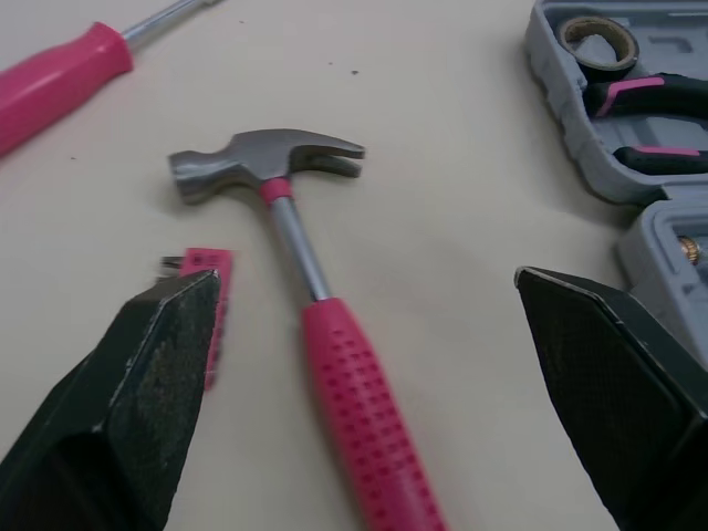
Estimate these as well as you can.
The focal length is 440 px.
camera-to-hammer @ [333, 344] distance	0.137 m
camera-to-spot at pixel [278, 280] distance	0.164 m
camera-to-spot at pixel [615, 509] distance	0.067 m
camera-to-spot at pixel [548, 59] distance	0.206 m
